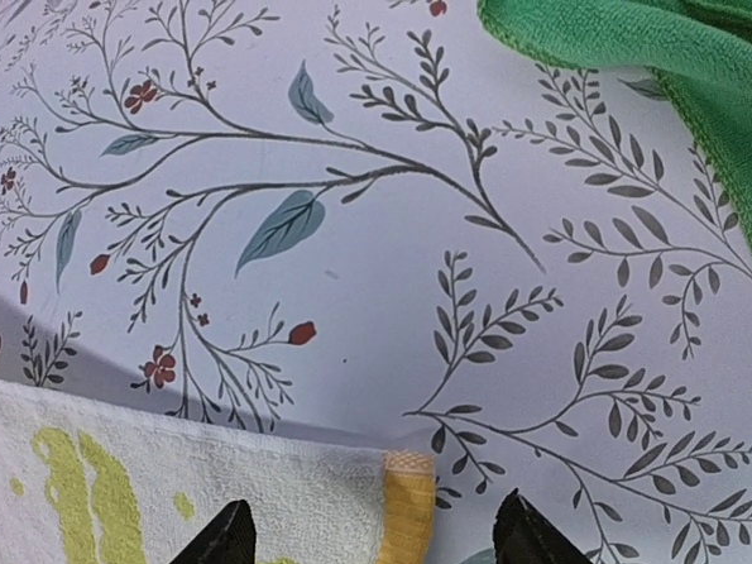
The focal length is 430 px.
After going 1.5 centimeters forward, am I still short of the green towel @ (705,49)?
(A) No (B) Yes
B
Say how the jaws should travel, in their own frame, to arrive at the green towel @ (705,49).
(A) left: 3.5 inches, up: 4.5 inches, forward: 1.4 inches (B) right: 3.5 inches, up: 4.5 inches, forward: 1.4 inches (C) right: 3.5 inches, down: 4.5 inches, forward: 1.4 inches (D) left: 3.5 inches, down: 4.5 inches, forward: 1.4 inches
B
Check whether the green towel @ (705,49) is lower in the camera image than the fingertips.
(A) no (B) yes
A
